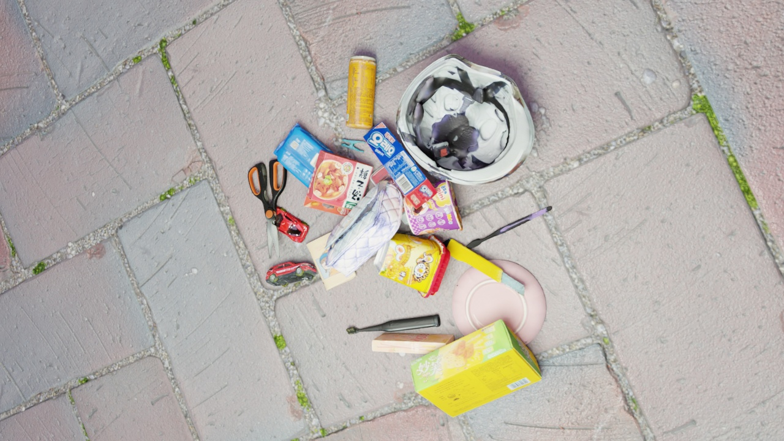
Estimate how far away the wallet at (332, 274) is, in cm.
125.2
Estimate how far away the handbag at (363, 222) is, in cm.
114.4
